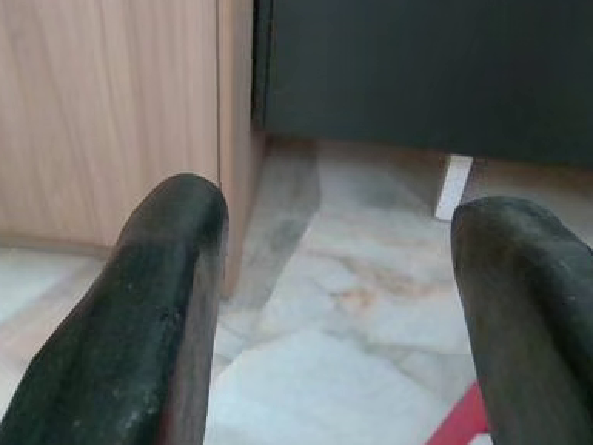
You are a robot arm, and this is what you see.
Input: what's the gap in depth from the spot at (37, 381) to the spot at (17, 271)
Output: 37.1in
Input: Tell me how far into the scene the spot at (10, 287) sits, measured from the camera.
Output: 38.8in
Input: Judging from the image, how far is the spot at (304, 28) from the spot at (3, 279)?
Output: 24.1in
